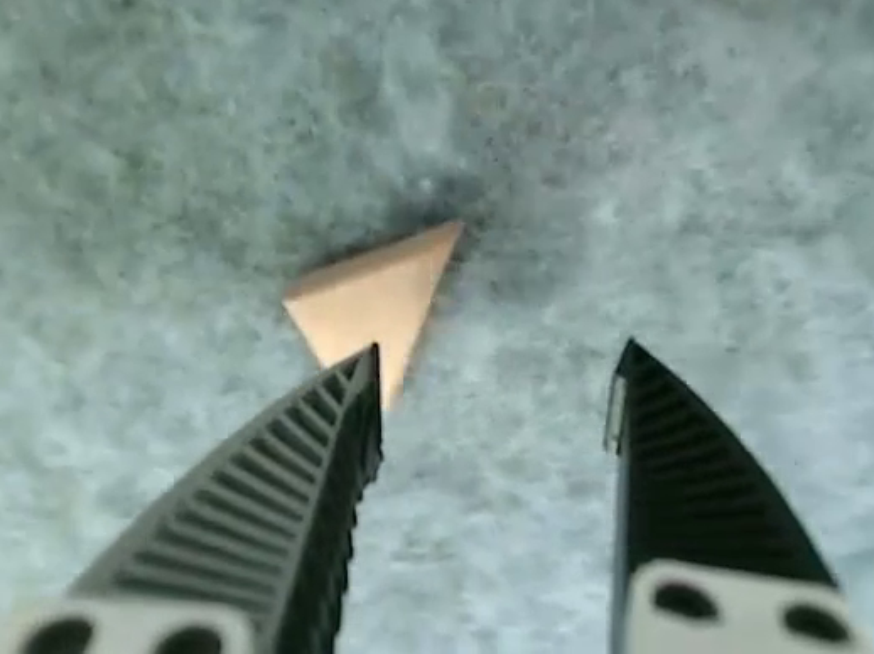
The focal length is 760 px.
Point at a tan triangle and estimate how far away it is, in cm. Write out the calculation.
Pixel: (373, 297)
Opposite edges: (311, 271), (427, 316)
Apparent size = sqrt((427 - 311)^2 + (316 - 271)^2) = 124 px
Real size: about 2.4 cm
Depth = focal length * real size / apparent size = 760 * 2.4 / 124 = 14.7 cm
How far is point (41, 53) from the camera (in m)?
0.13
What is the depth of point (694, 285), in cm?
14.7
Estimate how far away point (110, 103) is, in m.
0.14
